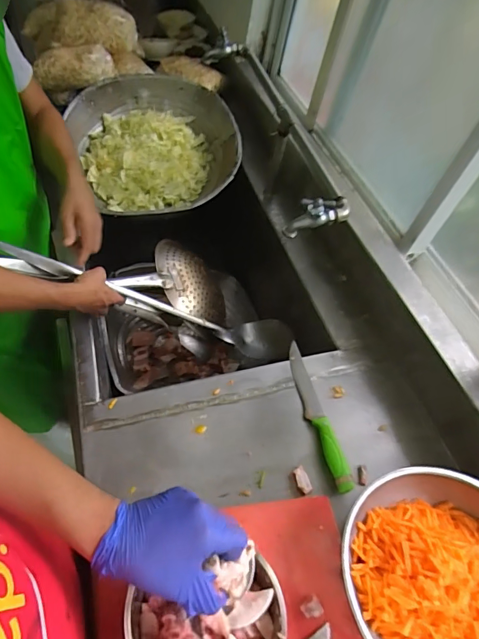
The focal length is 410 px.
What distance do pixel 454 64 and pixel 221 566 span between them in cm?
140.7

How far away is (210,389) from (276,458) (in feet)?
0.52

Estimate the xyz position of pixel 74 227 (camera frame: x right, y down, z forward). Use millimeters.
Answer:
(-309, -168, 728)

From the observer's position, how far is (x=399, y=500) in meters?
0.65

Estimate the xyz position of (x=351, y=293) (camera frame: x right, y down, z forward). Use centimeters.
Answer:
(21.7, -5.2, 90.4)

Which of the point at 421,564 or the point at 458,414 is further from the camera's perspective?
the point at 458,414

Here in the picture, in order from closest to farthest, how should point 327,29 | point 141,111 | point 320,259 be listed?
point 320,259, point 327,29, point 141,111

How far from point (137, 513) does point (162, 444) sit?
277 millimetres

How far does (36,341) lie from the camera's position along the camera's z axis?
0.89m

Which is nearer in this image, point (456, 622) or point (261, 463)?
point (456, 622)

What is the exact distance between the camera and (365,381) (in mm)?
798

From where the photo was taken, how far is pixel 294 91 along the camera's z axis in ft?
3.98

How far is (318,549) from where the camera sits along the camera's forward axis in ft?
1.96

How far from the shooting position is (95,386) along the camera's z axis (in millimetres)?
721

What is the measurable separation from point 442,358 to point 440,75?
0.96 meters

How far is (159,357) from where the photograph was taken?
1143 mm

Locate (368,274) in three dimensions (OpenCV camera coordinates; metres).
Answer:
(0.240, -0.085, 0.867)

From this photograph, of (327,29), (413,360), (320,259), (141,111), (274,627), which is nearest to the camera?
(274,627)

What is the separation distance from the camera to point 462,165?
2.506 feet

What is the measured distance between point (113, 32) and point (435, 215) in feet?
3.10

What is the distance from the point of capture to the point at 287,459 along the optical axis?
694 mm

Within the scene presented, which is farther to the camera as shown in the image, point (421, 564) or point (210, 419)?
point (210, 419)

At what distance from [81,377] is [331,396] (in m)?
0.45
